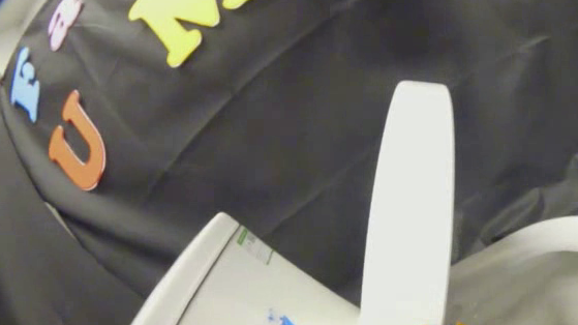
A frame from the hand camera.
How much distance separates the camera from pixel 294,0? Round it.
Pixel 294,0 sits about 82 centimetres away.
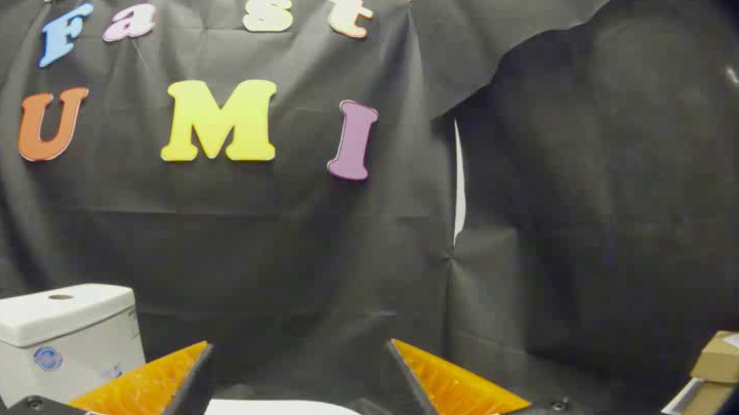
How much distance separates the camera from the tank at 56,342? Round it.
The tank at 56,342 sits about 25 centimetres away.
